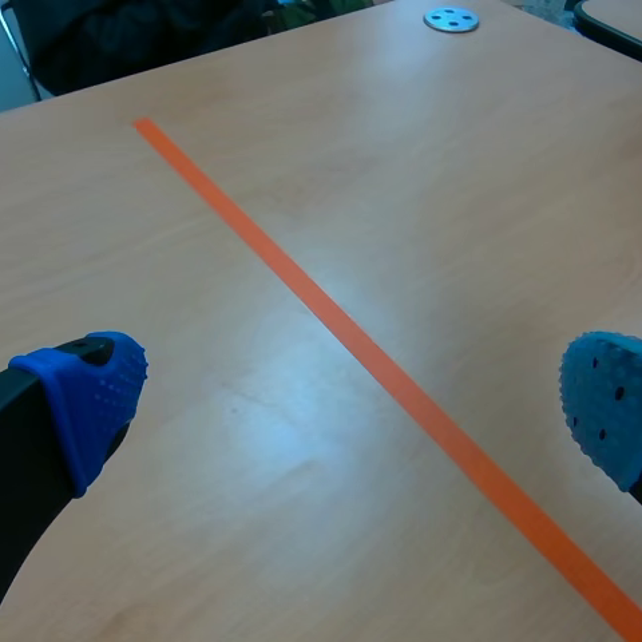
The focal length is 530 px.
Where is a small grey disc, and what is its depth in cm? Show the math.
Location: (446, 19)
Endpoints: (424, 20), (478, 20)
Apparent size = 478 − 424 = 54 px
True size ≈ 7.3 cm
Distance = focal length × true size / apparent size = 530 × 7.3 / 54 = 71.6 cm
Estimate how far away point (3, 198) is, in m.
0.452
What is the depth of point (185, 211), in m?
0.446
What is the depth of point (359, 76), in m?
0.592
